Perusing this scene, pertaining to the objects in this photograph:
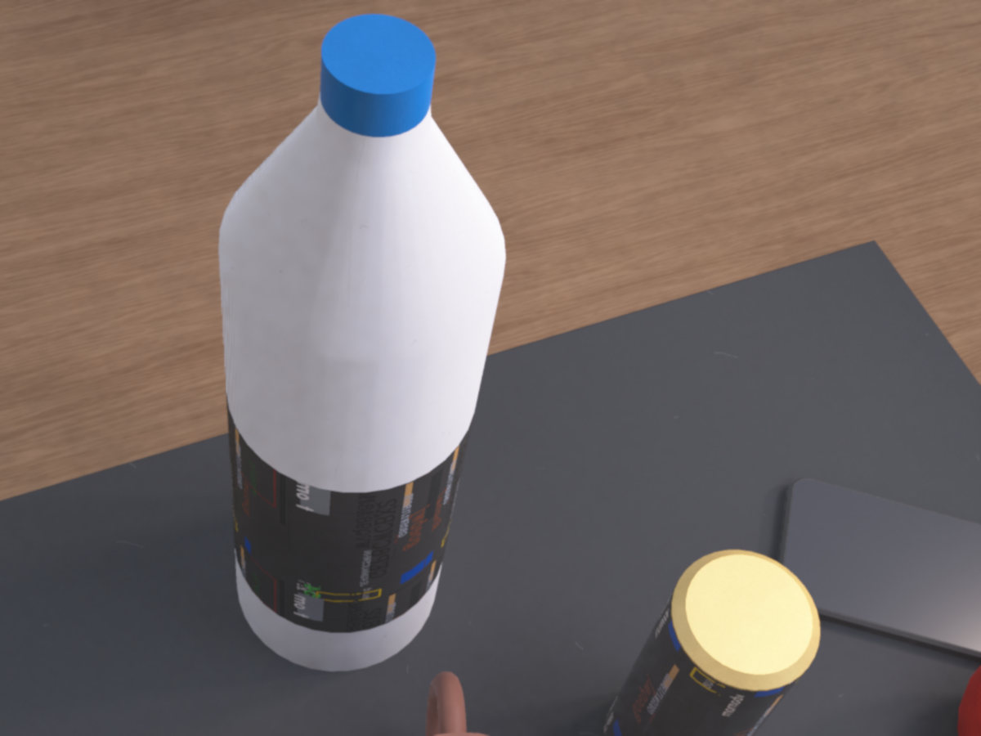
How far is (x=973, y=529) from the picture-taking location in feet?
2.187

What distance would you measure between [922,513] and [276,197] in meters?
0.399

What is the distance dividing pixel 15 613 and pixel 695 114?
5.498ft

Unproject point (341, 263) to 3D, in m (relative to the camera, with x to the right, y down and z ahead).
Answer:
(-0.042, -0.029, 0.392)

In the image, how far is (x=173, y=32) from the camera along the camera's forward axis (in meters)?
2.074

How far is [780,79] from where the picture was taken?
7.155 ft

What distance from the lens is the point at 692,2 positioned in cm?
226.0

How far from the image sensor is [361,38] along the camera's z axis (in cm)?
36.9

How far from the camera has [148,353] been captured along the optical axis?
1.748 meters

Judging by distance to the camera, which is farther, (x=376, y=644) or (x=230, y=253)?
(x=376, y=644)

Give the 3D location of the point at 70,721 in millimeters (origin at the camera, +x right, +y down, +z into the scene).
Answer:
(-171, 144, 569)

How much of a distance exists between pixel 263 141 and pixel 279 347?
5.296 feet

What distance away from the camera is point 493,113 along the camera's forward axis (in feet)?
6.763

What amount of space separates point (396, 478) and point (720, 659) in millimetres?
126

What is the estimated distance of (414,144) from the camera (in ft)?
1.246

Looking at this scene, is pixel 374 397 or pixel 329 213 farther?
pixel 374 397

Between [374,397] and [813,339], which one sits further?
[813,339]

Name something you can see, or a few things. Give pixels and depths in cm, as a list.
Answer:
- can [719,651]: 47.6 cm
